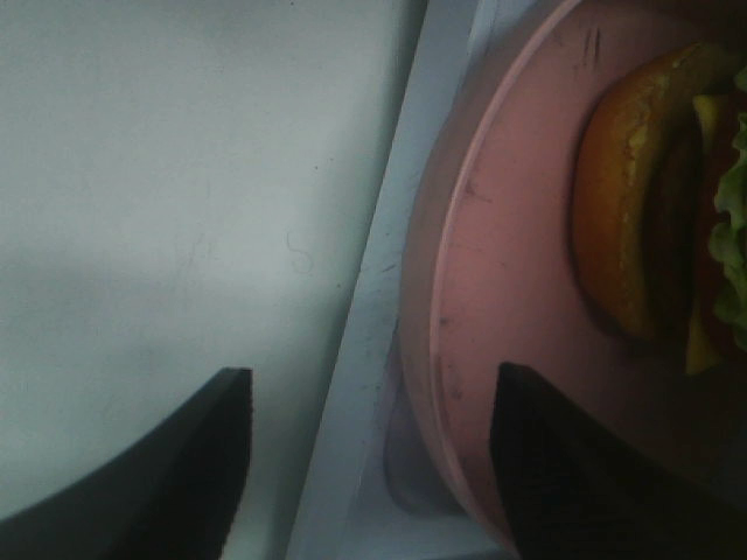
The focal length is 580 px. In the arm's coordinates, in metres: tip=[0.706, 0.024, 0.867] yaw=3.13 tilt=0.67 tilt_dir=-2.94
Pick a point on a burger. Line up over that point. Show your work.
Burger: pixel (636, 223)
Where the gripper would land: (196, 302)
Offset right in the image ≈ 0.127 m
Offset up in the image ≈ 0.024 m
Image right, in the arm's axes = (cos(yaw), sin(yaw)) = (cos(3.13), sin(3.13)) = (-1.000, 0.012)
Image up, in the arm's axes = (-sin(yaw), cos(yaw)) = (-0.012, -1.000)
Move = offset right × image right + offset up × image up = 0.127 × (-1.000, 0.012) + 0.024 × (-0.012, -1.000) = (-0.127, -0.022) m
Goal = tip + move = (0.706, 0.024) + (-0.127, -0.022) = (0.579, 0.002) m
Length of the move = √((-0.127)² + (-0.022)²) = 0.129 m
Lined up before moving (within 0.02 m)? 0.129 ≥ 0.02, so no
